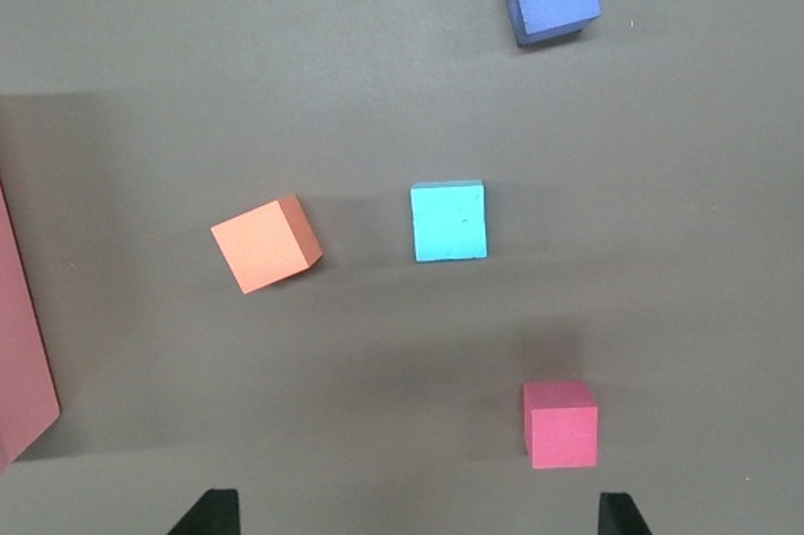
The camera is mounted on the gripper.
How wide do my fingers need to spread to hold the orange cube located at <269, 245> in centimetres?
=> 7.5 centimetres
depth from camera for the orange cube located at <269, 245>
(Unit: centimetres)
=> 49.1 centimetres
